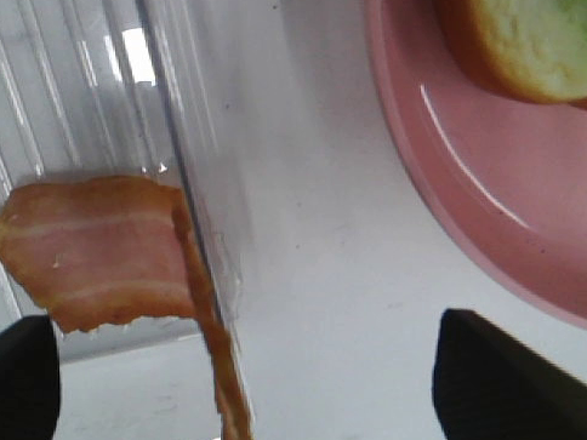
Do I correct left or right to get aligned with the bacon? left
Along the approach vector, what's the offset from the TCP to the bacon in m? 0.062 meters
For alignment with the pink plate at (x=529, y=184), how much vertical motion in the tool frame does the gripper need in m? 0.012 meters up
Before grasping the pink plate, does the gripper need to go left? no
